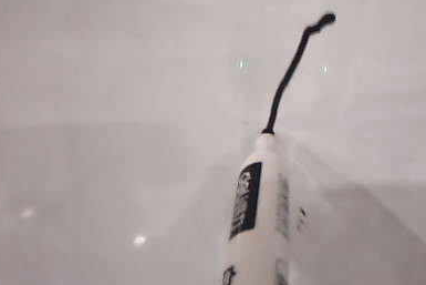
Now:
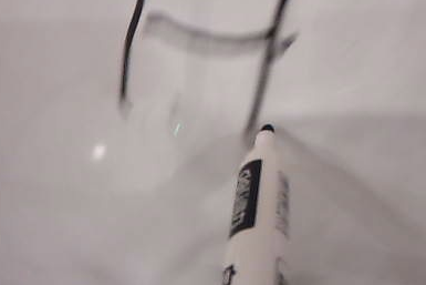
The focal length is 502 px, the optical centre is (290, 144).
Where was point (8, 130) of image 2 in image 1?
[129, 243]
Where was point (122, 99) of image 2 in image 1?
hidden
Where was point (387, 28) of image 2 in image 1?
out of view
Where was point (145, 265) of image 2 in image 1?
out of view
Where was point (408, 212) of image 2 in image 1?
out of view
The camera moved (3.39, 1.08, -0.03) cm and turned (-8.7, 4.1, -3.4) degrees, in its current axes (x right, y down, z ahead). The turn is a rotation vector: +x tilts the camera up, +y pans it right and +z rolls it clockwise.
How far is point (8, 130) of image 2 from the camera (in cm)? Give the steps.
Same point in image 1: (129, 243)
Lens distortion: small
Without the rotation = (129, 243) rotated by (8.7, -4.1, 3.4) degrees = (88, 156)
Shift in x = 88 − 8 = 80 px
Pixels from centre = 88 − 290 = -202 px
Depth = (focal length × move right − pixels from centre × move ahead) ÷ shift = (502 × 3.39 − (-202) × (-0.03)) ÷ 80 = (1701.78 − 6.06) ÷ 80 = 1695.72 ÷ 80 = 21.2 cm
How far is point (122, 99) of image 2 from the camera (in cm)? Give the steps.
Same point in image 1: hidden, so can't triangulate
Depth ≈ 18.8 cm
